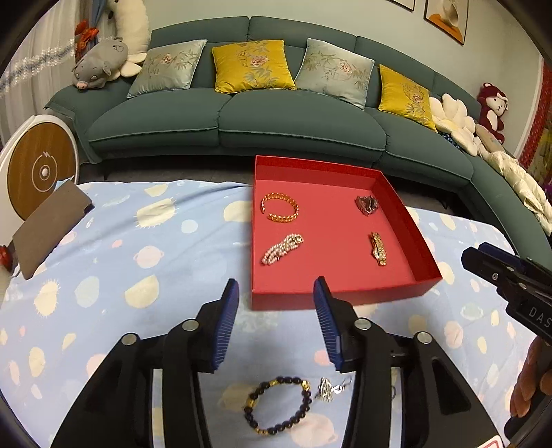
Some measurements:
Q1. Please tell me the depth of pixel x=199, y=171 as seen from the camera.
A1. 40.8 in

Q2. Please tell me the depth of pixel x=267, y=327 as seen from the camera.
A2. 8.2 in

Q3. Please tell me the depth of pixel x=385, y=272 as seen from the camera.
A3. 10.6 in

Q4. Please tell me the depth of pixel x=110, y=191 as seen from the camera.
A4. 12.3 in

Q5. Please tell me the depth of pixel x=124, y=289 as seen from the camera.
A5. 8.0 in

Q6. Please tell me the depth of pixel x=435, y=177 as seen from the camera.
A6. 33.5 in

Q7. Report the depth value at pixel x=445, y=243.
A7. 12.8 in

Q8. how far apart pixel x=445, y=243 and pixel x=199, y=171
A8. 42.6 in

